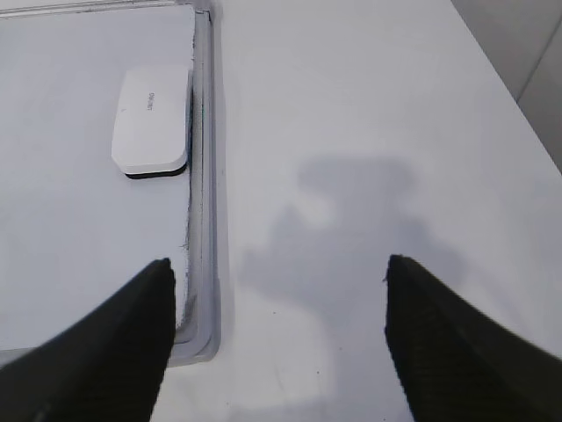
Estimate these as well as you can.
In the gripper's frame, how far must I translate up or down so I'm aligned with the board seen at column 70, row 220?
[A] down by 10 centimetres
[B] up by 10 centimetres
A
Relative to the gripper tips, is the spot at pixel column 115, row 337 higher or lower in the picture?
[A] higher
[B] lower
B
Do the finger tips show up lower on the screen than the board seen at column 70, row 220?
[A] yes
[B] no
A
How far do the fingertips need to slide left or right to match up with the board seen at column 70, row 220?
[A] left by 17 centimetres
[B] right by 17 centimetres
A
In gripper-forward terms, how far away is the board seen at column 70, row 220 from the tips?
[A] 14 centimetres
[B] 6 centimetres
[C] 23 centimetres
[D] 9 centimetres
C
